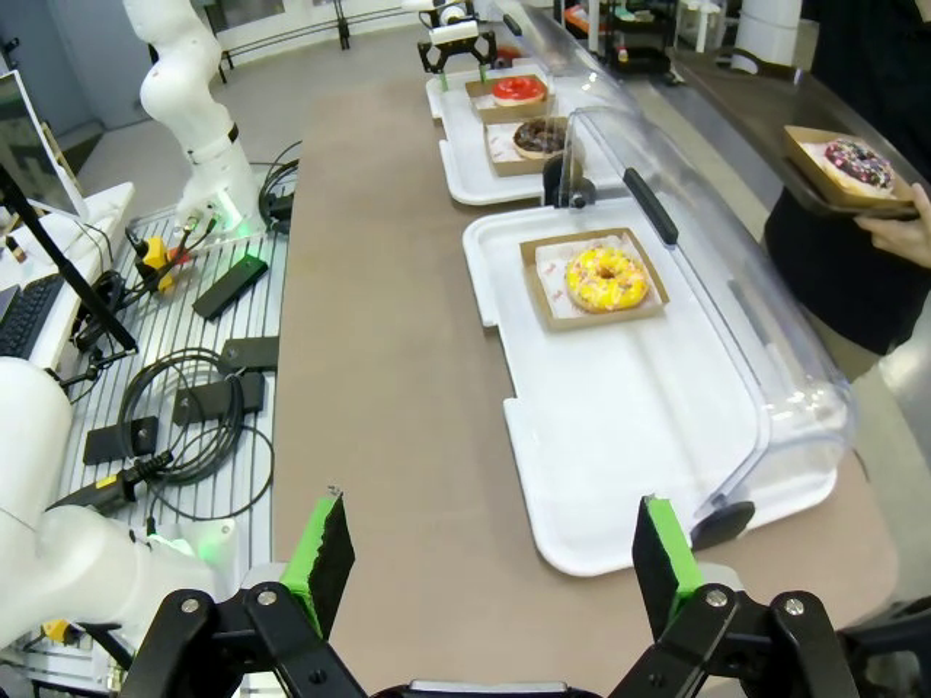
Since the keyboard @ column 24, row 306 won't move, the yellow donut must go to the left in the image to meet it.
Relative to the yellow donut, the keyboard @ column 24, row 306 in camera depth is farther.
